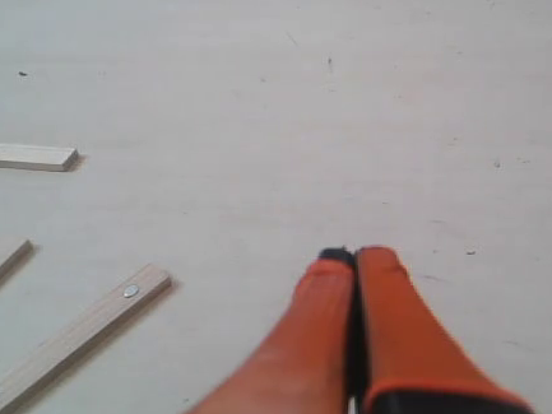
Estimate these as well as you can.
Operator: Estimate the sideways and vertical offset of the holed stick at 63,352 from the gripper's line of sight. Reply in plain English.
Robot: You'd go 14 cm left and 14 cm down.
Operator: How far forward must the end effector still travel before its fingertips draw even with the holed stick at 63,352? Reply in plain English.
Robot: The holed stick at 63,352: 15 cm.
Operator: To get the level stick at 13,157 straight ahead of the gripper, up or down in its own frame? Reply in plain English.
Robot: The gripper should go down.
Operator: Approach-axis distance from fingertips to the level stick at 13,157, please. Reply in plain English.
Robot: Looks like 30 cm.
